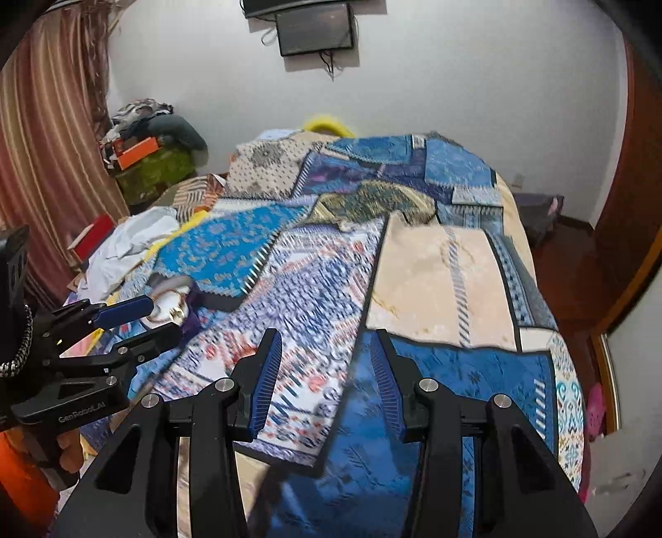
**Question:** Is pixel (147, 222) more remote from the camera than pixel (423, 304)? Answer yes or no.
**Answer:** Yes

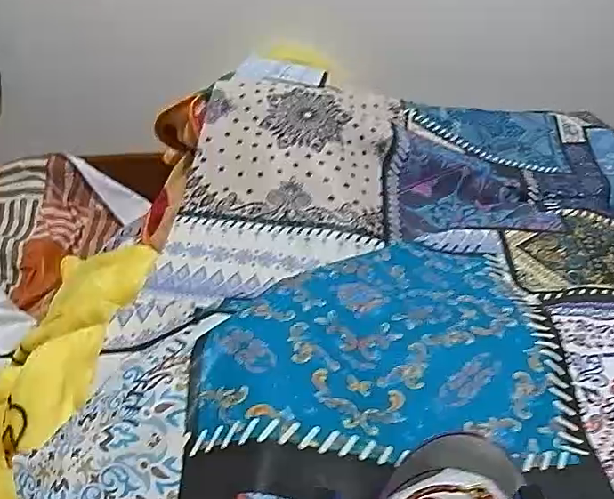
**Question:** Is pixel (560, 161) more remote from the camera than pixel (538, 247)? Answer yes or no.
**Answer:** Yes

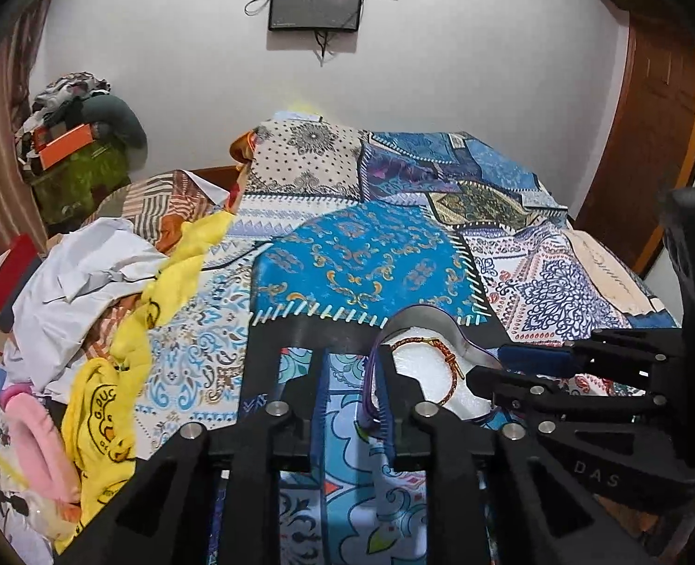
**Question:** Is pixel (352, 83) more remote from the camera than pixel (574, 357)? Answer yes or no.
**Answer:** Yes

